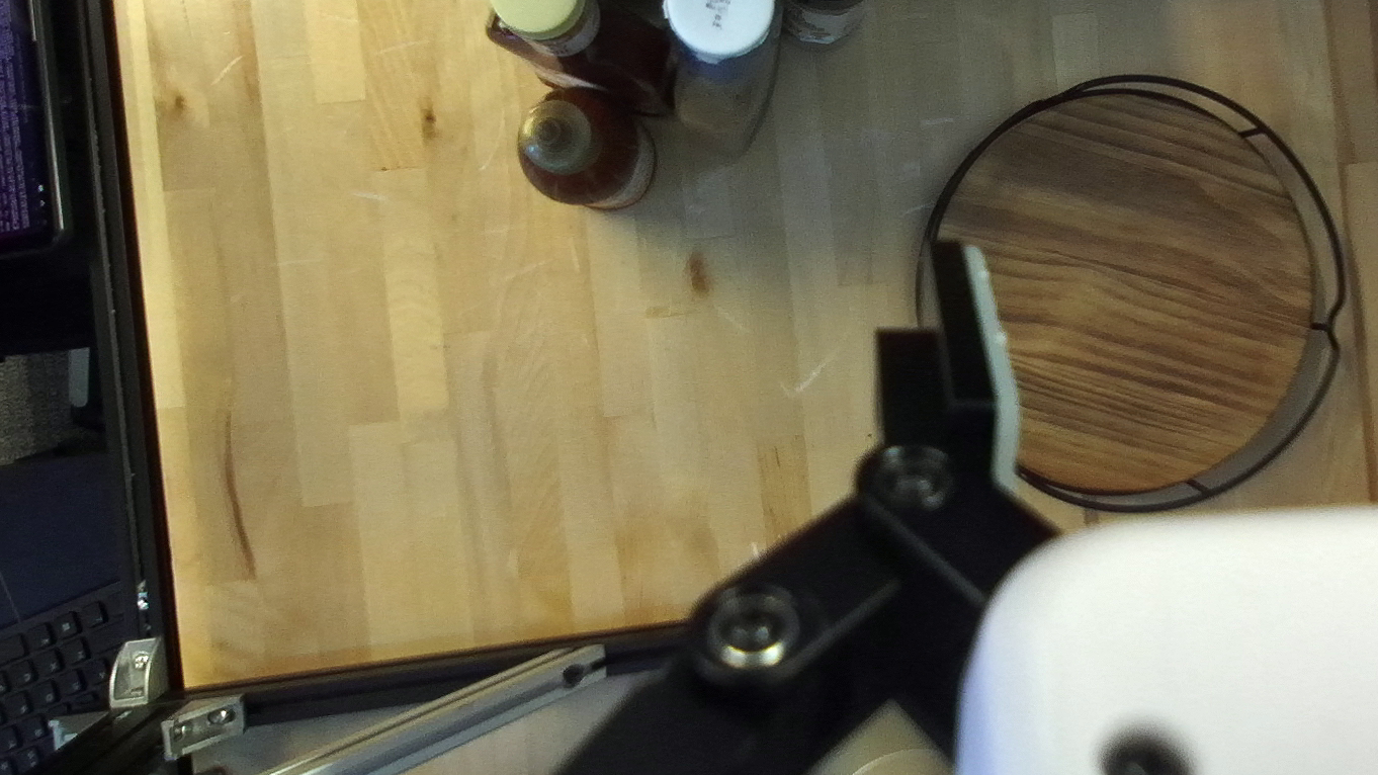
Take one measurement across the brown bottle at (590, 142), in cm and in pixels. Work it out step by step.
Actual size: about 5.1 cm
Opposite edges: (570, 204), (605, 98)
Size in pixels = sqrt((605 - 570)^2 + (204 - 98)^2) = 112 px
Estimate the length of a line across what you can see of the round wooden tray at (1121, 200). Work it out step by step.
Actual size: about 24.4 cm
Opposite edges: (1081, 95), (1226, 486)
Size in pixels = sqrt((1226 - 1081)^2 + (486 - 95)^2) = 417 px
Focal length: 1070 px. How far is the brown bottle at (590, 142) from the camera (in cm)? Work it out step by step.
Depth = focal length * actual size / size in pixels = 1070 * 5.1 / 112 = 48.7 cm
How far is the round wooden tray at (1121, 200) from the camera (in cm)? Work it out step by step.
Depth = focal length * actual size / size in pixels = 1070 * 24.4 / 417 = 62.6 cm
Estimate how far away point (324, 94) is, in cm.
59.7
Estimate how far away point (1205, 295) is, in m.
0.612
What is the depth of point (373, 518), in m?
0.600
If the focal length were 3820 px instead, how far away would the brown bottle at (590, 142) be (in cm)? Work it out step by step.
Depth = focal length * actual size / size in pixels = 3820 * 5.1 / 112 = 173.9 cm
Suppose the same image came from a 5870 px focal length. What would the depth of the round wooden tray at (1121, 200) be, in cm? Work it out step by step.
Depth = focal length * actual size / size in pixels = 5870 * 24.4 / 417 = 343.5 cm
